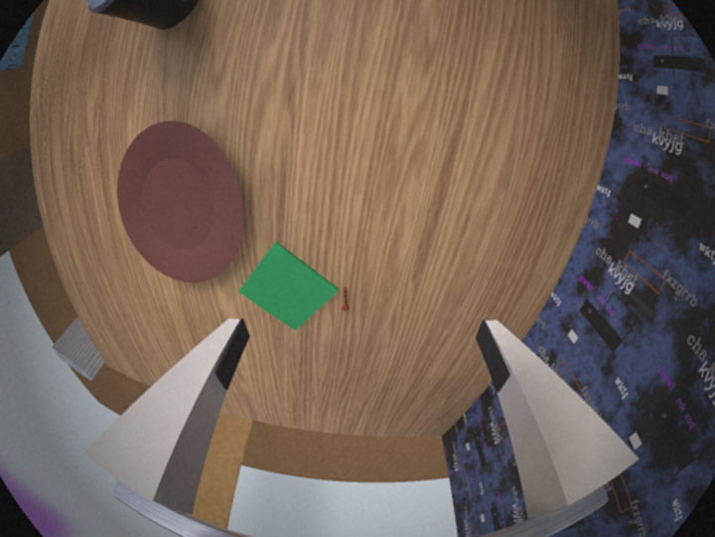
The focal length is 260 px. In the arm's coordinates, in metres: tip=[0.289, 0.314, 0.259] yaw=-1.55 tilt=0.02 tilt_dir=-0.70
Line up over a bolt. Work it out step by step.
Bolt: at (345, 305)
Spot straight below the gripper: (361, 195)
Gap right in the picture ≈ -0.020 m
Gap up in the picture ≈ -0.133 m
Picture right, in the arm's axes = (cos(yaw), sin(yaw)) = (cos(-1.55), sin(-1.55)) = (0.021, -1.000)
Picture up, in the arm's axes = (-sin(yaw), cos(yaw)) = (1.000, 0.021)
Move = gap right · picture right + gap up · picture up = -0.020 · (0.021, -1.000) + (-0.133) · (1.000, 0.021) = (-0.133, 0.017) m
New position = tip + move = (0.289, 0.314) + (-0.133, 0.017) = (0.156, 0.331) m
Distance to move = √((-0.133)² + 0.017²) = 0.134 m
Lined up before the move (within 0.02 m)? 0.134 ≥ 0.02, so no
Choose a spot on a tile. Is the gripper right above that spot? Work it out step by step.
Tile: at (287, 287)
Spot straight below the gripper: (361, 195)
Gap right in the picture ≈ -0.088 m
Gap up in the picture ≈ -0.107 m
Picture right, in the arm's axes = (cos(yaw), sin(yaw)) = (cos(-1.55), sin(-1.55)) = (0.021, -1.000)
Picture up, in the arm's axes = (-sin(yaw), cos(yaw)) = (1.000, 0.021)
Move = gap right · picture right + gap up · picture up = -0.088 · (0.021, -1.000) + (-0.107) · (1.000, 0.021) = (-0.109, 0.086) m
New position = tip + move = (0.289, 0.314) + (-0.109, 0.086) = (0.180, 0.400) m
Distance to move = √((-0.109)² + 0.086²) = 0.139 m
Lined up (within 0.02 m)? 0.139 ≥ 0.02, so no
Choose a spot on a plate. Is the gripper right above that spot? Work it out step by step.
Plate: at (181, 202)
Spot straight below the gripper: (361, 195)
Gap right in the picture ≈ -0.208 m
Gap up in the picture ≈ 0.009 m, ignoring height (the point only appears below the landing spot because of the viewpoint)
Picture right, in the arm's axes = (cos(yaw), sin(yaw)) = (cos(-1.55), sin(-1.55)) = (0.021, -1.000)
Picture up, in the arm's axes = (-sin(yaw), cos(yaw)) = (1.000, 0.021)
Move = gap right · picture right + gap up · picture up = -0.208 · (0.021, -1.000) + 0.009 · (1.000, 0.021) = (0.005, 0.208) m
New position = tip + move = (0.289, 0.314) + (0.005, 0.208) = (0.294, 0.522) m
Distance to move = √(0.005² + 0.208²) = 0.208 m
Lined up (within 0.02 m)? 0.208 ≥ 0.02, so no
